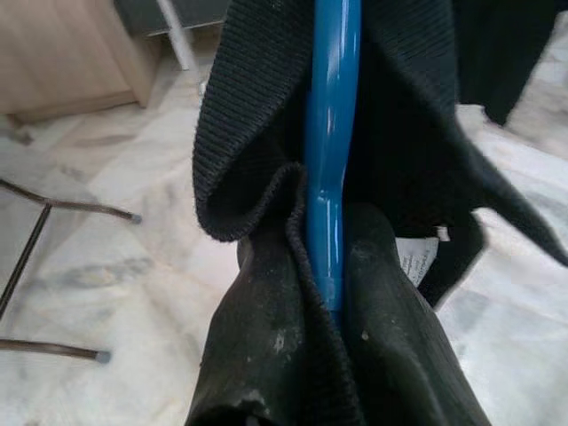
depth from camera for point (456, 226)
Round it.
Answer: 4in
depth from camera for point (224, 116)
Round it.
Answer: 3in
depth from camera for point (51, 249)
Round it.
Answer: 40in
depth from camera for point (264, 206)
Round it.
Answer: 3in
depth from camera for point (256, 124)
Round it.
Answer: 3in
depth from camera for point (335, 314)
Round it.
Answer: 3in
